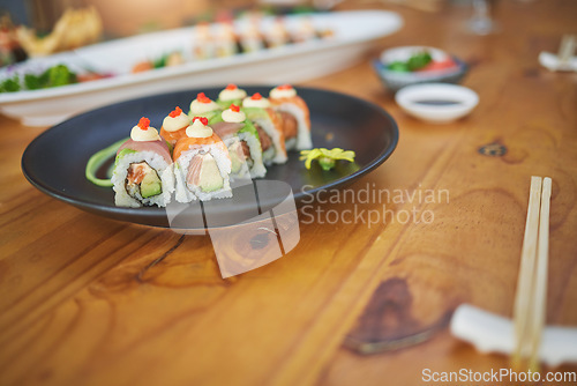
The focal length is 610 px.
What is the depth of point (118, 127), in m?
0.517
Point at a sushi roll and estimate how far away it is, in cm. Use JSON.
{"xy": [143, 169], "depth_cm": 41.3}
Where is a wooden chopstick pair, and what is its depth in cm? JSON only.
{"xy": [533, 277], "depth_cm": 33.7}
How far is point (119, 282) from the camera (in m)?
0.363
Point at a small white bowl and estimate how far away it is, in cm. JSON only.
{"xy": [436, 102], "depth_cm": 58.5}
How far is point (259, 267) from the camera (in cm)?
37.0
